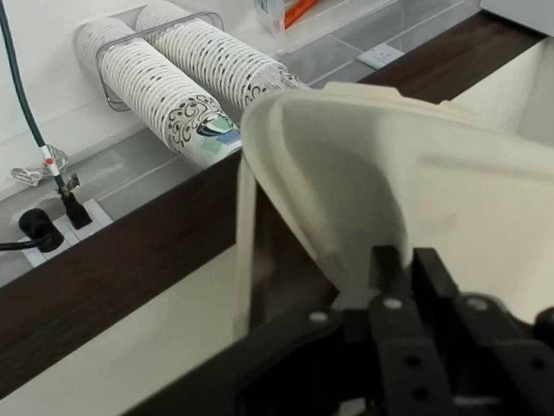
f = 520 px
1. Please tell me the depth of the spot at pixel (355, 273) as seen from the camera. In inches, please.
6.8 inches.
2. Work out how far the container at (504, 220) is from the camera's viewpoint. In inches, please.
7.3 inches.
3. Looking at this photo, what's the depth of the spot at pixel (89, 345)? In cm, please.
23.5 centimeters.
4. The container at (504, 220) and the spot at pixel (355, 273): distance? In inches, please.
2.4 inches.
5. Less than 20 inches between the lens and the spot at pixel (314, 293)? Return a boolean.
True
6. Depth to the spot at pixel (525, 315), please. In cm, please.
18.2 centimeters.
